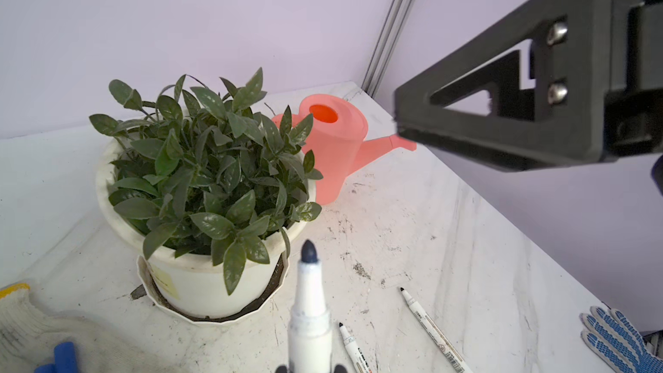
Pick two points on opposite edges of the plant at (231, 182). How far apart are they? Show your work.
Actual span ≈ 15.5 cm
Opposite edges: (112, 191), (321, 176)
Apparent span = √((321 - 112)² + (191 - 176)²) = 210 px
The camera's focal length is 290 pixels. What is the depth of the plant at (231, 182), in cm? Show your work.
Depth = focal length · actual span / apparent span = 290 · 15.5 / 210 = 21.4 cm
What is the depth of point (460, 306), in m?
0.404
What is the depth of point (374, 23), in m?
0.637
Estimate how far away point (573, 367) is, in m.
0.394
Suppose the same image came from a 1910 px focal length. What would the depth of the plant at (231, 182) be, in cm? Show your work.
Depth = focal length · actual span / apparent span = 1910 · 15.5 / 210 = 141.0 cm
